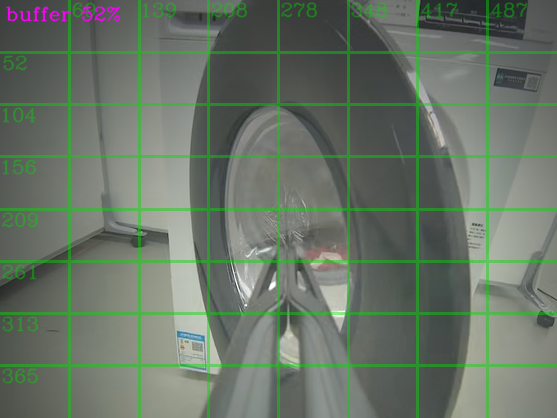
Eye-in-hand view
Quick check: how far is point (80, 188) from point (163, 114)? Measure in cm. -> 82.7 centimeters.
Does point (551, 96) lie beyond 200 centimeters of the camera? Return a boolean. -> False
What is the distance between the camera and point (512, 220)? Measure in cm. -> 100.3 centimeters.
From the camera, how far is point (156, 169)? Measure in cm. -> 115.3 centimeters.
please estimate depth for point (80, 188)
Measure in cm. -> 109.4 centimeters.
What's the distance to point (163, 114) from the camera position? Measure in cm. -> 49.5 centimeters.
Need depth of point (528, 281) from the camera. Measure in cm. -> 106.0 centimeters.
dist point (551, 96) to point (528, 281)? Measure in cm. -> 68.8 centimeters.
